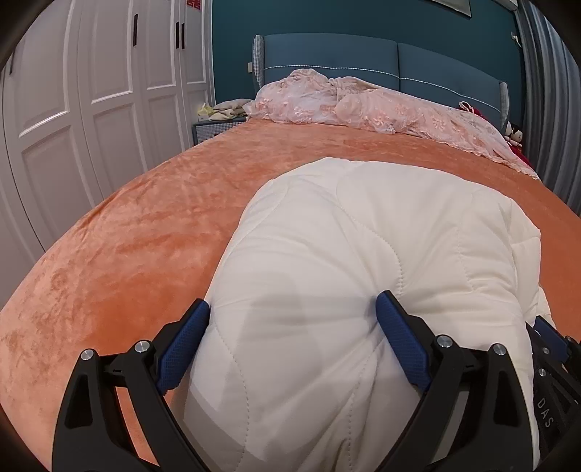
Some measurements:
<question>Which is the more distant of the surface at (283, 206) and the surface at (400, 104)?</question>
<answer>the surface at (400, 104)</answer>
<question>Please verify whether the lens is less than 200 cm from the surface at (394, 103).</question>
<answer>yes</answer>
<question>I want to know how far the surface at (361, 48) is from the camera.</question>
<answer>roughly 100.7 cm</answer>
